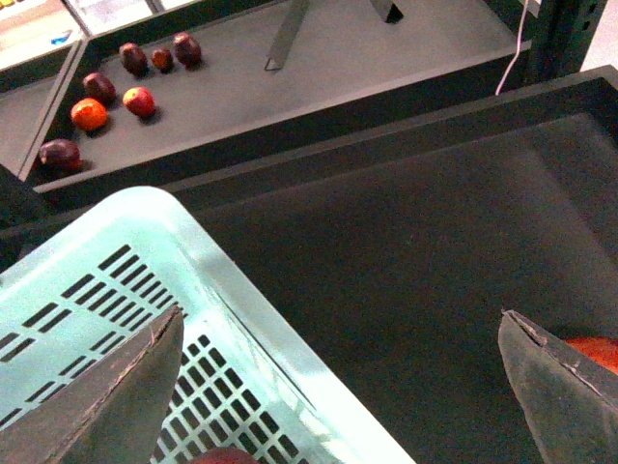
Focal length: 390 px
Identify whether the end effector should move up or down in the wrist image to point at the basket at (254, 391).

Down

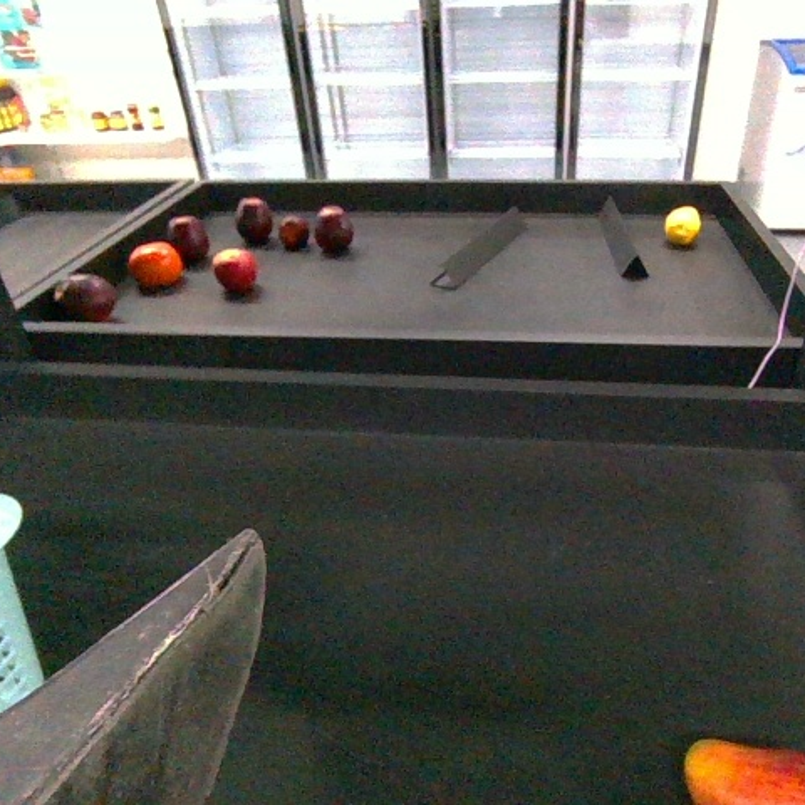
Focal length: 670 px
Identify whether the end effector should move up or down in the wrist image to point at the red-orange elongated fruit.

Down

